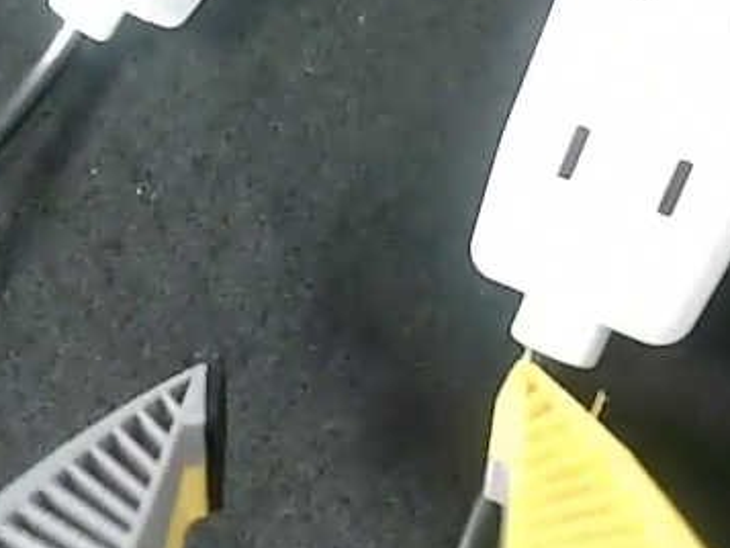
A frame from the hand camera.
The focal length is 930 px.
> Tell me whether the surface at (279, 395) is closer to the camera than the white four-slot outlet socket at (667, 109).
no
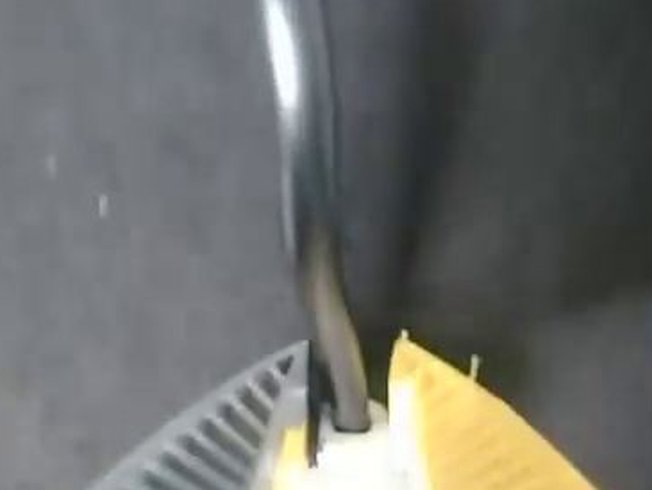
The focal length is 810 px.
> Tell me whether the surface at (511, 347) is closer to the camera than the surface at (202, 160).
no
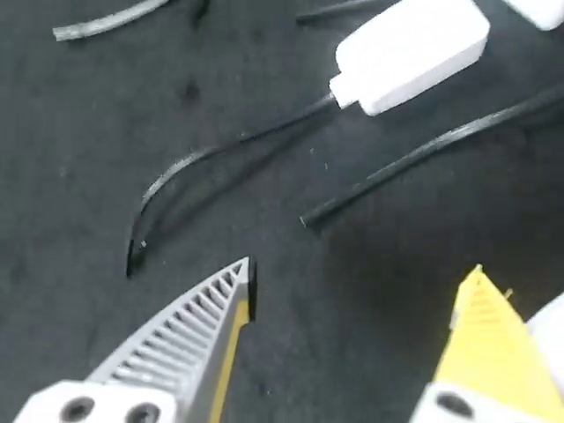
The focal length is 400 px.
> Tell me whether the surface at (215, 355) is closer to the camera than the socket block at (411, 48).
yes
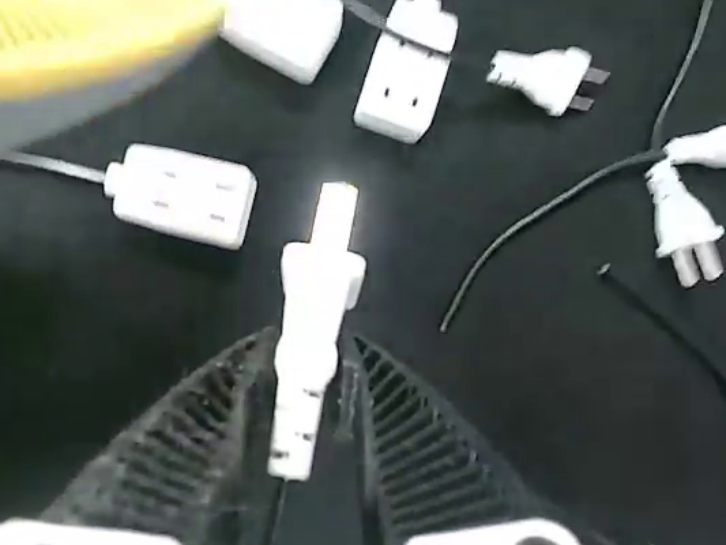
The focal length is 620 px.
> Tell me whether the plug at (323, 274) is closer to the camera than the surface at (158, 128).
yes
